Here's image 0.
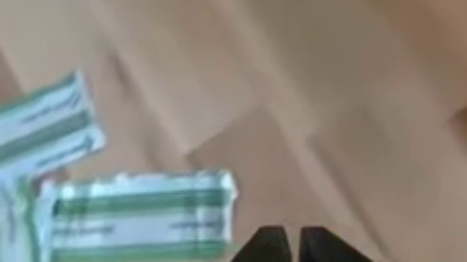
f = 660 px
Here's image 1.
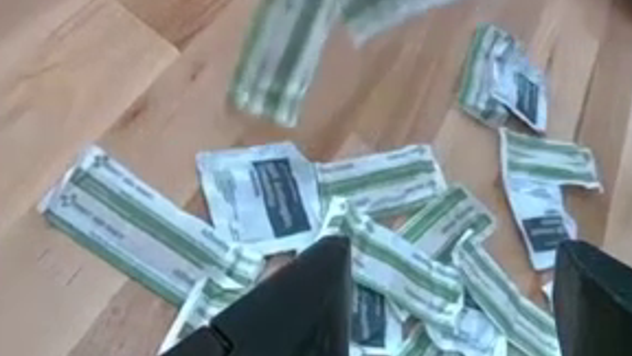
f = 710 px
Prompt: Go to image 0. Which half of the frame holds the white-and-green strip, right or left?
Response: left

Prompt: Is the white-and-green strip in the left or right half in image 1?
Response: right

